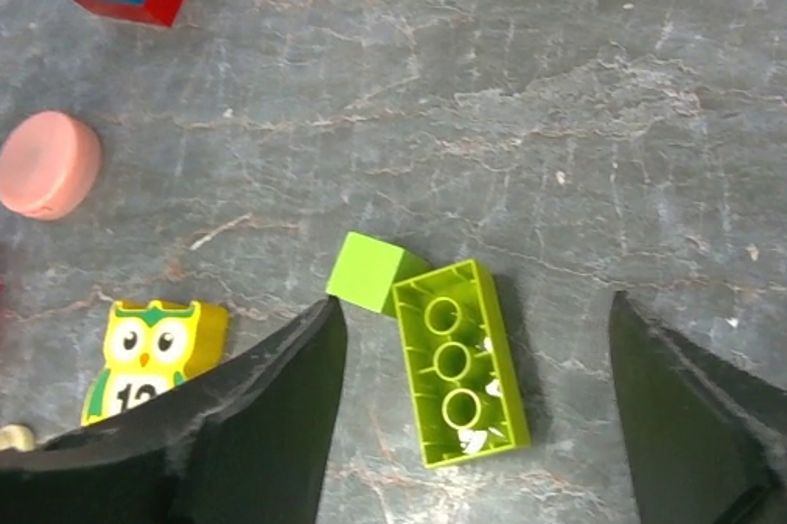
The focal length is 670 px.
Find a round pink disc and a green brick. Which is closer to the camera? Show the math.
Round pink disc: pixel (48, 160), depth ≈ 32.8 cm
Green brick: pixel (470, 420), depth ≈ 22.3 cm
Compare the depths: 22.3 < 32.8
Answer: green brick
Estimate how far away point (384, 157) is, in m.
0.282
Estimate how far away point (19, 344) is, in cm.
32.4
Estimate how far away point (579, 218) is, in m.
0.245
